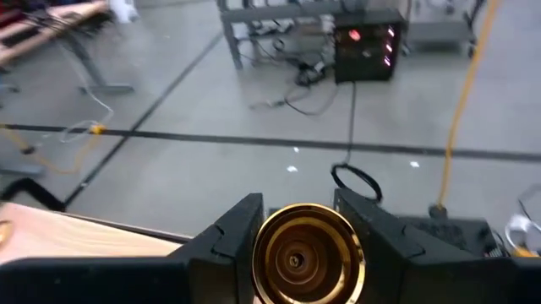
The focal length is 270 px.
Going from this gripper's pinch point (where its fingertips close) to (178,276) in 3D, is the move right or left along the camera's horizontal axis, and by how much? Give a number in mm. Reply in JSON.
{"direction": "left", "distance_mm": 23}

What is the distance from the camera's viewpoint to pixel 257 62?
2.84 metres

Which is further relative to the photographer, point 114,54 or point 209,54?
point 114,54

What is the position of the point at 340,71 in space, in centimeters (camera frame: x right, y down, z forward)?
(55.4, -68.4, 224.1)

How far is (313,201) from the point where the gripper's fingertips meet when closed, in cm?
145.7

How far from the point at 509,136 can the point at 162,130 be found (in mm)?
2417

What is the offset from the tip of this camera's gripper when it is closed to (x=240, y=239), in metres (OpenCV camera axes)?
(-0.018, 0.002, -0.044)

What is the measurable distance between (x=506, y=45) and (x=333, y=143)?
184.7cm

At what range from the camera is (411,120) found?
1851 millimetres

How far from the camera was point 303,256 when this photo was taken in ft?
0.27

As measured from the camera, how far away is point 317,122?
2003 mm

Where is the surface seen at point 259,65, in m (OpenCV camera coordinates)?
(-0.138, -0.909, 2.785)

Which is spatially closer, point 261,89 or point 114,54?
point 261,89

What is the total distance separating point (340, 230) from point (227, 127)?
2.10m

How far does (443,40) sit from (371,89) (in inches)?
31.65

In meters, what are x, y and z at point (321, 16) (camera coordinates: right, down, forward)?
(0.409, -1.155, 2.274)

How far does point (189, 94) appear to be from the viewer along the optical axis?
103.37 inches

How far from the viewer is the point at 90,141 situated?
2332mm

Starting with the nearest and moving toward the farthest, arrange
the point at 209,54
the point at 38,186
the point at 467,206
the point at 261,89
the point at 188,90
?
the point at 467,206 < the point at 38,186 < the point at 261,89 < the point at 188,90 < the point at 209,54

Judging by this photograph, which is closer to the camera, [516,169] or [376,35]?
[516,169]

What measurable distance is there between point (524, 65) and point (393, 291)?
2.84 metres

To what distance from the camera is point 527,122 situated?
1.67 m

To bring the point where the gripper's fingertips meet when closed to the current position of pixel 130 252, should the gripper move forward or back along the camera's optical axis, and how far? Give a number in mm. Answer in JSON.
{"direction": "forward", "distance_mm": 227}

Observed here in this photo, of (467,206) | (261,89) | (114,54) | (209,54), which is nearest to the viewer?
(467,206)

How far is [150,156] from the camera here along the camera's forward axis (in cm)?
206.0

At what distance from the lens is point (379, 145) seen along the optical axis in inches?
68.34

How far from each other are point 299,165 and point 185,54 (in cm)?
239.3
